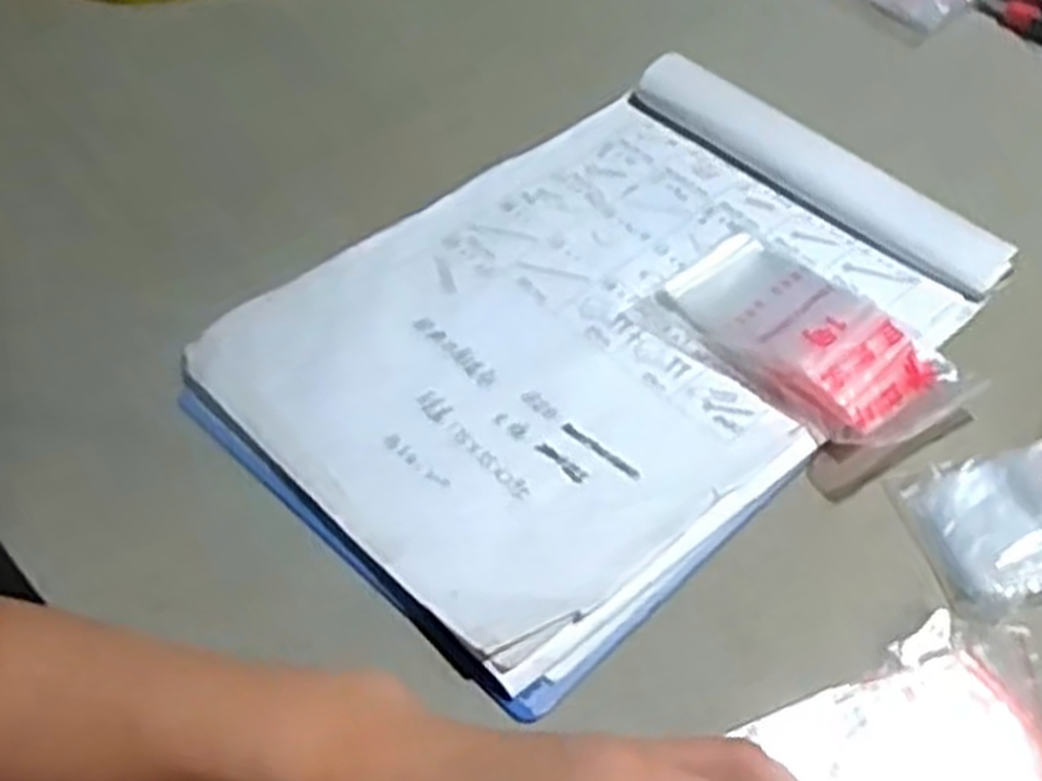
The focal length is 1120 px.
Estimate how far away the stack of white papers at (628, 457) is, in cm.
49.6
